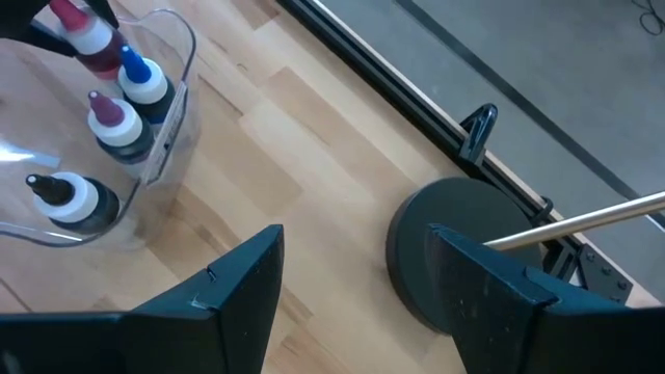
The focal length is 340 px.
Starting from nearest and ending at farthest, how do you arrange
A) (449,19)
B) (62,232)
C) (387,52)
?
(62,232), (387,52), (449,19)

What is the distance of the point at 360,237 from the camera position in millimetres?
322

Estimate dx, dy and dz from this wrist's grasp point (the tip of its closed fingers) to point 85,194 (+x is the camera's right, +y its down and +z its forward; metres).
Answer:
(-0.152, -0.013, 0.084)

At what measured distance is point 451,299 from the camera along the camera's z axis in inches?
3.51

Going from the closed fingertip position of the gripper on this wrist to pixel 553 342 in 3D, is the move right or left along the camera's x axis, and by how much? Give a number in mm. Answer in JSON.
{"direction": "right", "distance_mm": 26}

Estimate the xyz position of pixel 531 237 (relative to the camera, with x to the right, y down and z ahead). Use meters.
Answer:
(0.155, 0.040, 0.259)

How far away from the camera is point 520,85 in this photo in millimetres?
1651

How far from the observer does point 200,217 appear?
0.974 ft

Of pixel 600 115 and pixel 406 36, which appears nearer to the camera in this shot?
pixel 406 36

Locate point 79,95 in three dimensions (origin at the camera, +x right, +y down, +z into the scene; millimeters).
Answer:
(-232, -84, 307)

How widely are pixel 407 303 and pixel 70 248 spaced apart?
0.286m

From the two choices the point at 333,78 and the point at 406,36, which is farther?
the point at 406,36

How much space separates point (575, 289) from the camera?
0.211 ft

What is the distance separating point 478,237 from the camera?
317mm

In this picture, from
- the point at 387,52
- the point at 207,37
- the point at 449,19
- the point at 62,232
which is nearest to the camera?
the point at 62,232

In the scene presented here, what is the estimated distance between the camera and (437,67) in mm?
1575

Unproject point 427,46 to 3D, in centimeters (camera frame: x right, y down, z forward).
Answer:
(45.9, -66.5, 159.9)

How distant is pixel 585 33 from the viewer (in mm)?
1869

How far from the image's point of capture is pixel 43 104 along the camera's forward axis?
0.978 feet

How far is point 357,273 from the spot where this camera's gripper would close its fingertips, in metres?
0.212

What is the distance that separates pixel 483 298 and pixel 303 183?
0.856ft

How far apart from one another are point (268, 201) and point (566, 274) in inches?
11.87

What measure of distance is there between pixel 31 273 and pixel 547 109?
1.944 metres

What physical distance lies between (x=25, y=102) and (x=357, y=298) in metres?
0.343

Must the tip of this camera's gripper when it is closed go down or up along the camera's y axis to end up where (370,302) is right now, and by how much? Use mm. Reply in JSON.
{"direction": "down", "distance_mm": 87}

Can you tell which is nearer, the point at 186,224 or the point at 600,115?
the point at 186,224

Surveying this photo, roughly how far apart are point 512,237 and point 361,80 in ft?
0.730
